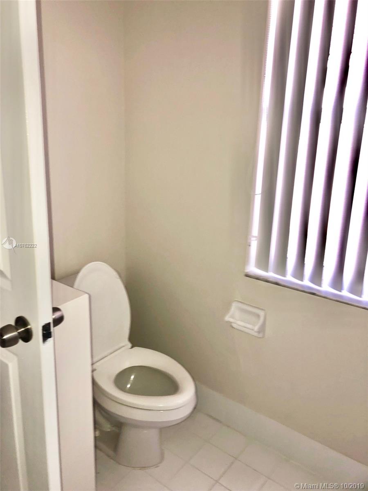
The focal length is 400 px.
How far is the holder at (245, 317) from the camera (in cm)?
176.5
